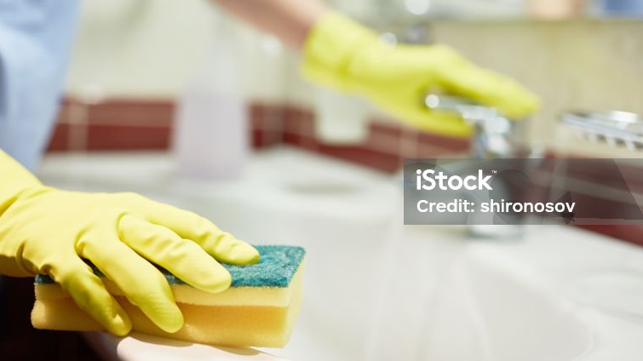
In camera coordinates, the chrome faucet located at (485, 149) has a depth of 85.2 cm.
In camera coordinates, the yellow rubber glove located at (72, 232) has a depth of 55.8 cm.
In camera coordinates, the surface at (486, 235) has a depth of 84.4 cm.
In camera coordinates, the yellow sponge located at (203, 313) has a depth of 54.4 cm.
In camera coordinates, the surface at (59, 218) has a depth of 57.2 cm.
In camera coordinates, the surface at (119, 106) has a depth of 126.6 cm.
